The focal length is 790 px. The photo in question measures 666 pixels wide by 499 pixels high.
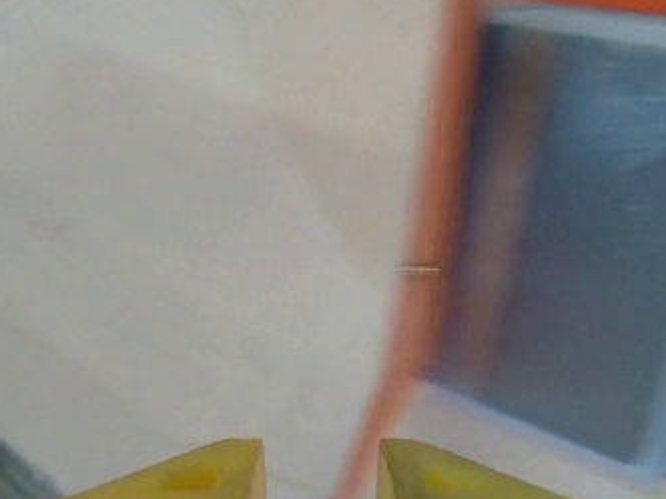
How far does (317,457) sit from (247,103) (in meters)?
0.107

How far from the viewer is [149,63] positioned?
24.9cm

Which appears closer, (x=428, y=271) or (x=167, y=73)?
(x=428, y=271)

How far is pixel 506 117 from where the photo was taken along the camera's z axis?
0.601 ft

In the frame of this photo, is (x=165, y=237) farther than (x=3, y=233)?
No

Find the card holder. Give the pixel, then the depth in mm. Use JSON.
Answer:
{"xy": [614, 235], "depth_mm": 174}

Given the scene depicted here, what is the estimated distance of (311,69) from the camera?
0.214 m

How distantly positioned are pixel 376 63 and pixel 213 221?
2.99 inches

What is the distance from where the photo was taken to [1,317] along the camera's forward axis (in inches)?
12.85

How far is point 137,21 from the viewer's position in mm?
249

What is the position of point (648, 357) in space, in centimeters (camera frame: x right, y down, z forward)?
(6.9, 2.3, 17.5)

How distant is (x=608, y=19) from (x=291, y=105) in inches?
3.50

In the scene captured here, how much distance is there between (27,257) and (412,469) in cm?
26.0

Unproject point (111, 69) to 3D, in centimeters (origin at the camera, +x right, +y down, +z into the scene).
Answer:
(-7.5, -6.1, 26.1)

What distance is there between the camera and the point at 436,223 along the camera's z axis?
0.657ft

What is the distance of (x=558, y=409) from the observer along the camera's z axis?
0.624ft

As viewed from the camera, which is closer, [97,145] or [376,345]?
[376,345]

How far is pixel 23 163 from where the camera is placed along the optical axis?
0.300m
